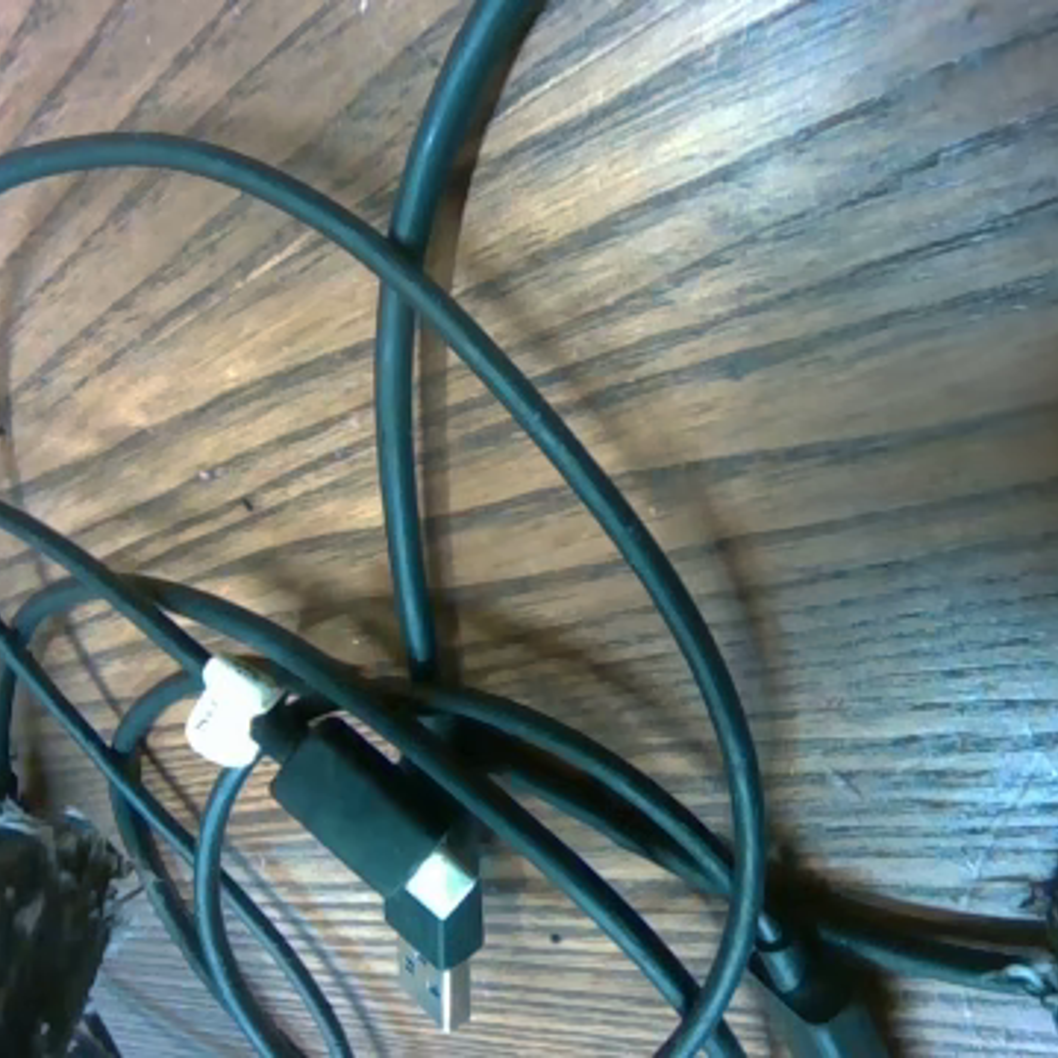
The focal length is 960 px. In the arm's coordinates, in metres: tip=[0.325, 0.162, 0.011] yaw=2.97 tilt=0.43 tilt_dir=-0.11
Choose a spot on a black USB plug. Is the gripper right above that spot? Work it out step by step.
Black USB plug: at (374, 809)
Spot straight below the gripper: (675, 745)
Error right in the image ~ -0.032 m
Error up in the image ~ -0.009 m
Image right, in the arm's axes = (cos(yaw), sin(yaw)) = (cos(2.97), sin(2.97)) = (-0.985, 0.171)
Image up, in the arm's axes = (-sin(yaw), cos(yaw)) = (-0.171, -0.985)
Move = error right * image right + error up * image up = -0.032 * (-0.985, 0.171) + (-0.009) * (-0.171, -0.985) = (0.033, 0.003) m
New position = tip + move = (0.325, 0.162) + (0.033, 0.003) = (0.358, 0.165) m
Length of the move = sqrt(0.033**2 + 0.003**2) = 0.033 m
Lined up (within 0.02 m)? 0.033 >= 0.02, so no
